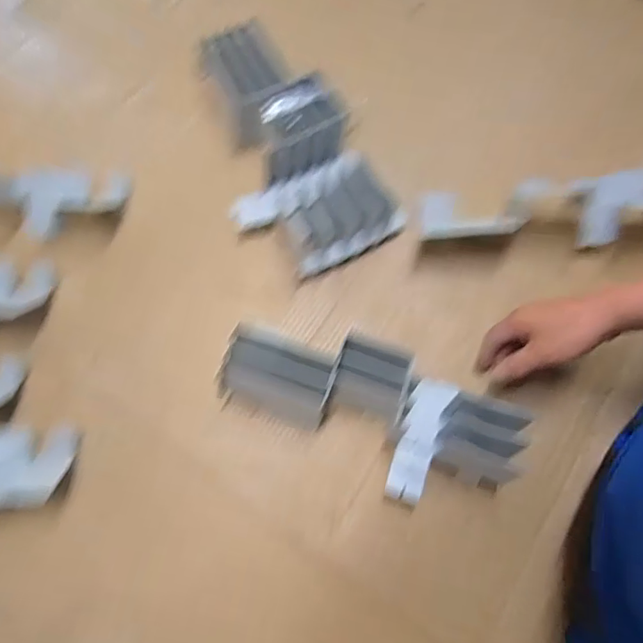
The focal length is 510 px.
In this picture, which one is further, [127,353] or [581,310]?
[127,353]

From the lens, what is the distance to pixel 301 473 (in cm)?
57.9

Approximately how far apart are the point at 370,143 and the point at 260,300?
1.354 feet

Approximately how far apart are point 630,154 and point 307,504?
776mm

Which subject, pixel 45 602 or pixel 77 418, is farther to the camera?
pixel 77 418

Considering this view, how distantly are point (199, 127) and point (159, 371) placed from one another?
342mm

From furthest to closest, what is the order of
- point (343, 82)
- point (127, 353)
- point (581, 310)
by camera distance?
point (343, 82) → point (127, 353) → point (581, 310)

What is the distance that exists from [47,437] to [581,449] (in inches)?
23.80

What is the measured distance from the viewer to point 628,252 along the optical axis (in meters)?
0.66

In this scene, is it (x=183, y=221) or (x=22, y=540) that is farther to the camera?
(x=183, y=221)

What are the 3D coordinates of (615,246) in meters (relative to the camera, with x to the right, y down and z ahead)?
(0.382, -0.097, 0.658)

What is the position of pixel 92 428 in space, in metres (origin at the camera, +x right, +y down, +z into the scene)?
(-0.257, 0.120, 0.569)

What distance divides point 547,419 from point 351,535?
0.27m

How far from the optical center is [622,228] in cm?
65.4

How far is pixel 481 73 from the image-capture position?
0.79m

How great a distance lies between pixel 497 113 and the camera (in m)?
0.83

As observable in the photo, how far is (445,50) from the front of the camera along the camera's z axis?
0.77 m

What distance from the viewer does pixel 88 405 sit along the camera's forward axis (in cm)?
57.3

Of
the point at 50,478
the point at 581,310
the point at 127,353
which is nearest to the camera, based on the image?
the point at 581,310

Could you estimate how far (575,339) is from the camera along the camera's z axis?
485 mm

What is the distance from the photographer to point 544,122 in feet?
2.73

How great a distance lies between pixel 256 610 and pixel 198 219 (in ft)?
1.50

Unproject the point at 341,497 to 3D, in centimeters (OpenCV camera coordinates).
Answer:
(2.2, 19.7, 56.9)
